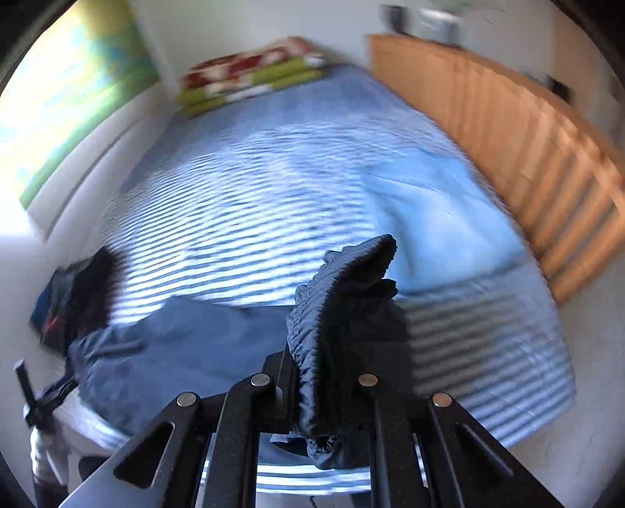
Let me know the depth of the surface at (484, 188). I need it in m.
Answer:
It's roughly 0.424 m from the lens.
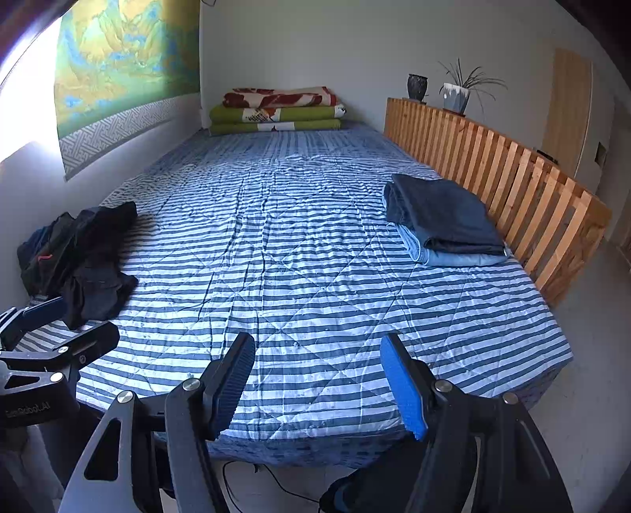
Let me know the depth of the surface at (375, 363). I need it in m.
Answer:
It's roughly 0.307 m from the lens.
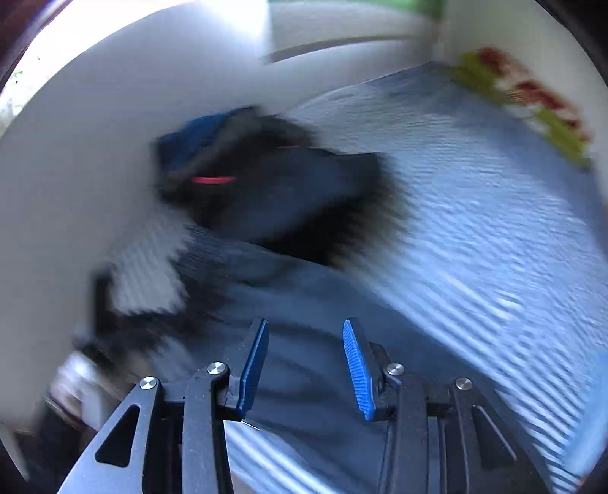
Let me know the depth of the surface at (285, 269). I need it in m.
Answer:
It's roughly 0.310 m from the lens.
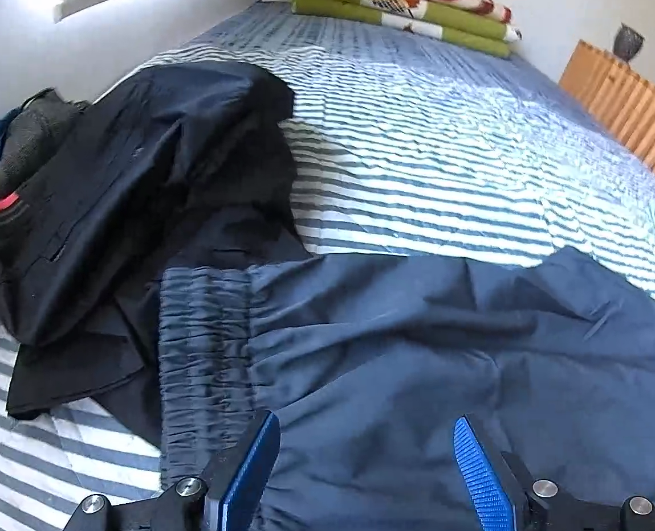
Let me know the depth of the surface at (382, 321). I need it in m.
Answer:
It's roughly 0.210 m from the lens.
